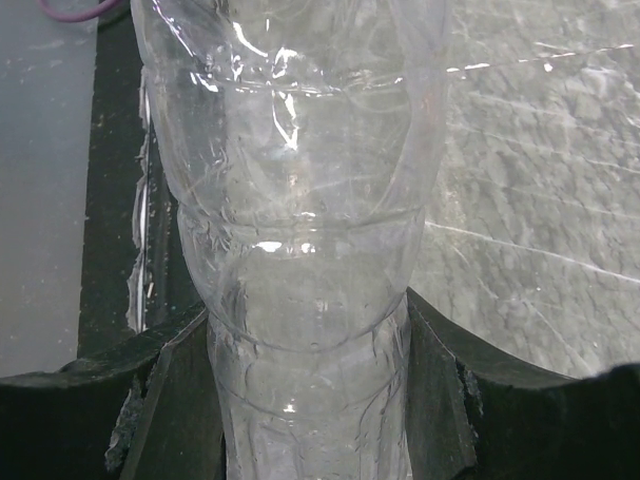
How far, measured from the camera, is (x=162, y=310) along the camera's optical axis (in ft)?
1.030

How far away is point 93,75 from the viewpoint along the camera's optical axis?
0.372 meters

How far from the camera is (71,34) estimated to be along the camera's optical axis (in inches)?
15.22

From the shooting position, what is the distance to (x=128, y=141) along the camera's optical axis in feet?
1.144

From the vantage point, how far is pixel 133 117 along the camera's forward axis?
1.156 ft

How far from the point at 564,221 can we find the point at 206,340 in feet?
0.863

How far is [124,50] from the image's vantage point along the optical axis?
37.0 centimetres

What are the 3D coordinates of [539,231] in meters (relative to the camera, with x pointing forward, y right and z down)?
(0.280, 0.151, -0.006)

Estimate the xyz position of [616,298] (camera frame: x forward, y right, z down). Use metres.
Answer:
(0.263, 0.193, 0.038)

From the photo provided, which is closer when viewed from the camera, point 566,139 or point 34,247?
point 566,139

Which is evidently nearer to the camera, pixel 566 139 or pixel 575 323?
pixel 575 323

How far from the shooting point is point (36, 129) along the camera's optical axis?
37.1 centimetres

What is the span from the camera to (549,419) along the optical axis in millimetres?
44

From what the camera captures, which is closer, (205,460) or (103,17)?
(205,460)

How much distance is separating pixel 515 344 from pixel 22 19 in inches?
20.29

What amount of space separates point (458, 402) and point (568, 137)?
0.945 ft
